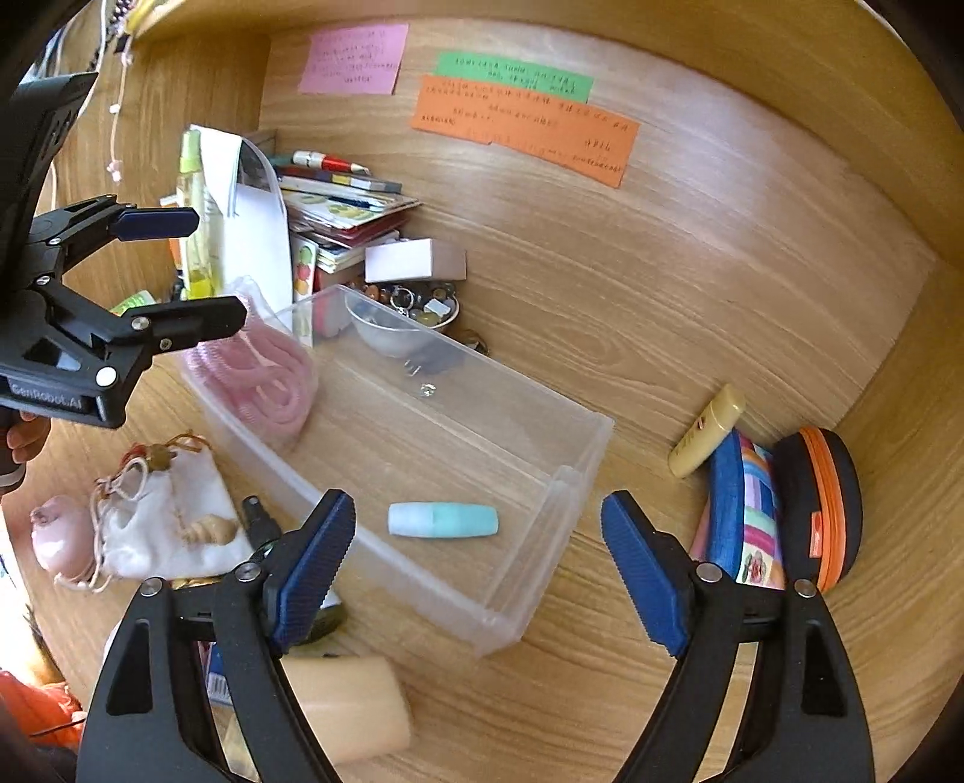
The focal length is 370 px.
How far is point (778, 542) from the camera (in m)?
0.205
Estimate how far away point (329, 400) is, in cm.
30.5
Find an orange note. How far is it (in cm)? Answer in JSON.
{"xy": [523, 127], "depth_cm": 25.6}
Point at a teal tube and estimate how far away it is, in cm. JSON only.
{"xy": [443, 520], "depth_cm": 23.1}
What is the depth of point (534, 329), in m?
0.366
